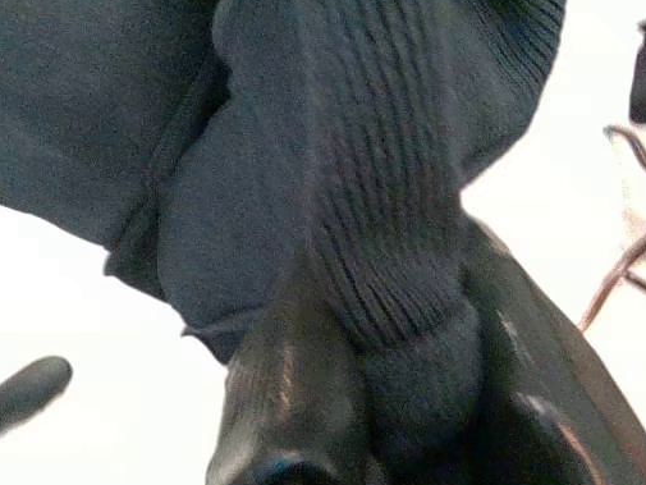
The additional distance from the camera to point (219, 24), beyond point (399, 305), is 29 mm.
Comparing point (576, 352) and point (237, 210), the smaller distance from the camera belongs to point (576, 352).
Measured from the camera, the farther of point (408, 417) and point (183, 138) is point (183, 138).
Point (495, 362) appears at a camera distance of 61 mm.
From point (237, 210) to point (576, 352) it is 74 mm.
